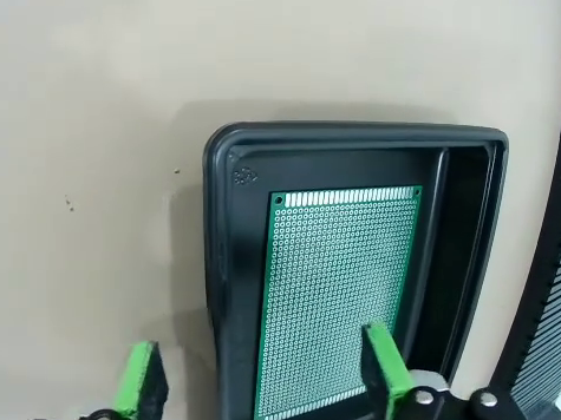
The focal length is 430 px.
Let me check the distance from the surface at <130, 310> to the surface at <491, 414>. In m, please. Digits only.
0.120
depth of the surface at <491, 414>
In m, please. Digits only.
0.086
Please tell me the depth of the surface at <87, 113> as seen from the camera. In m, please. Digits only.
0.117
